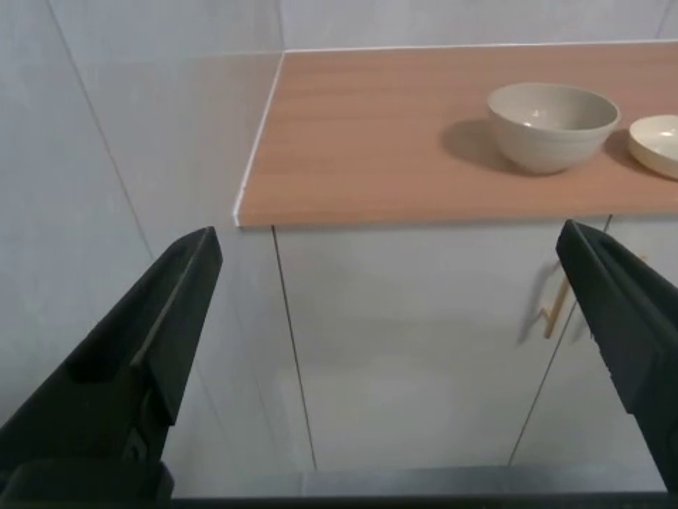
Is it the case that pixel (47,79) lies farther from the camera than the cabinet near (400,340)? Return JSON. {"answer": false}
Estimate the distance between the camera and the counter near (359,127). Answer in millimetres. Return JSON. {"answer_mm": 628}
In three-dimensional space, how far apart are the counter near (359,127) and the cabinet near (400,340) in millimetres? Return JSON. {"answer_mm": 301}
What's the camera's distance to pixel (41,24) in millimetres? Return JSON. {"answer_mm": 174}
